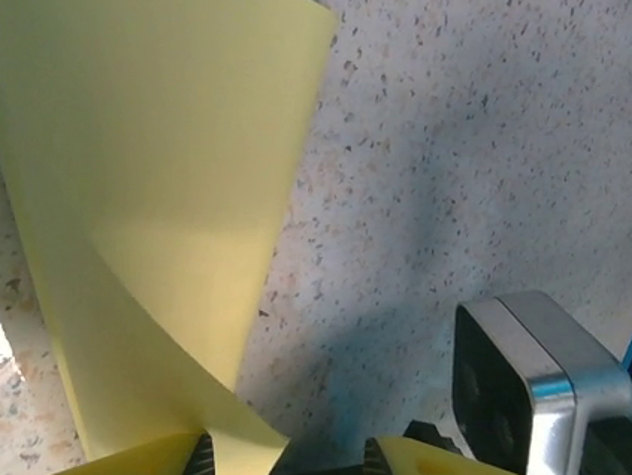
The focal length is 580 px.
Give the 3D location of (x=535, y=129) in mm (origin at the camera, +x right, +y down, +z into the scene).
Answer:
(85, -42, 233)

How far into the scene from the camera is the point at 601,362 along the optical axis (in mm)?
130

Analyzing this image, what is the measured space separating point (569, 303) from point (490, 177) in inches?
6.75

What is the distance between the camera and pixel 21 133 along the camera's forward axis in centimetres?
8.9

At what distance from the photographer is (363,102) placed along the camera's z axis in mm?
152

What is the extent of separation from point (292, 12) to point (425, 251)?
10.6cm

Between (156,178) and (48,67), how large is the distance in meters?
0.03

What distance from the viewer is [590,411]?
0.12 meters

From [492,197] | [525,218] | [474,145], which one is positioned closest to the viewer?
[474,145]

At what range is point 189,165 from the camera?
11.2cm

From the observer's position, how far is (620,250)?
39.3 cm

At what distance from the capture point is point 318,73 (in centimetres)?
13.3

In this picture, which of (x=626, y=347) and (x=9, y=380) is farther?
(x=626, y=347)

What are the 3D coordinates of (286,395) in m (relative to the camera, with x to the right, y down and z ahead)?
(-0.009, 0.047, 0.172)

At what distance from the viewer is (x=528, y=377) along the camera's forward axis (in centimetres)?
13.3

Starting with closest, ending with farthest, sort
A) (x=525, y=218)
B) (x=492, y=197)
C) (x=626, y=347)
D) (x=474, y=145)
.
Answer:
1. (x=474, y=145)
2. (x=492, y=197)
3. (x=525, y=218)
4. (x=626, y=347)

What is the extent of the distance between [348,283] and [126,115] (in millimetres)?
93

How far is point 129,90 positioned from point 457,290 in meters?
0.17

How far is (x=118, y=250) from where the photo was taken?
0.356ft

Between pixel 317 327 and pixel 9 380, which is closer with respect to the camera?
pixel 9 380

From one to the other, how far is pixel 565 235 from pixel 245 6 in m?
0.24

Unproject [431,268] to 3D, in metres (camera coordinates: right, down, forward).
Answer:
(0.041, 0.011, 0.210)

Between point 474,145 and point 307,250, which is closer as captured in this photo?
point 307,250
